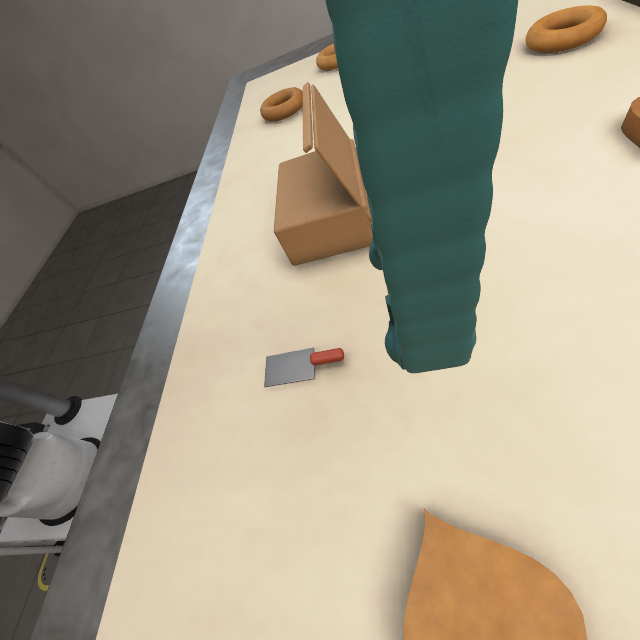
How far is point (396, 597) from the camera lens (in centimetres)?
29.2

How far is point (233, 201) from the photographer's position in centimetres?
79.4

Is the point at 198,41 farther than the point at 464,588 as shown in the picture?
Yes

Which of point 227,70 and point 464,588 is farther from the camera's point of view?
point 227,70

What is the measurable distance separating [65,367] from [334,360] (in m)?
2.318

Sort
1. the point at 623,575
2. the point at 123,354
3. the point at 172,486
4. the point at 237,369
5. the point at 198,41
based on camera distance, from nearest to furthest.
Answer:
the point at 623,575 → the point at 172,486 → the point at 237,369 → the point at 123,354 → the point at 198,41

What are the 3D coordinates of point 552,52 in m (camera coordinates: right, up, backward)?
(0.538, 0.619, -0.717)

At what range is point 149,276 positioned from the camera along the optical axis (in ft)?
7.553

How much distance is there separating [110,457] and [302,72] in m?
1.365

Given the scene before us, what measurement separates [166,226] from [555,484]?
2.968 m

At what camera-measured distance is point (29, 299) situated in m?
2.680

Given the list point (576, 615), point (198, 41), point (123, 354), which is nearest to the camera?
point (576, 615)

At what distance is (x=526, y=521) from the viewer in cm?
29.3

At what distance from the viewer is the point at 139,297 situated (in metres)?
2.193

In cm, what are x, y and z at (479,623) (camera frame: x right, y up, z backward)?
(12.5, -23.9, -24.3)

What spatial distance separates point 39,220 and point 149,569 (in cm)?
388.6

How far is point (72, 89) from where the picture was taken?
2.518 meters

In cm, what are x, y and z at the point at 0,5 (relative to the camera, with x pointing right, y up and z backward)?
(-218.5, 215.1, -211.7)

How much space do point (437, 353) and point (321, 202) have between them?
0.430 m

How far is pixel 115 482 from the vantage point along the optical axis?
0.460 m

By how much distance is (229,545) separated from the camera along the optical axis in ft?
1.179

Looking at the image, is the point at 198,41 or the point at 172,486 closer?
the point at 172,486

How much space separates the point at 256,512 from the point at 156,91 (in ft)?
10.792
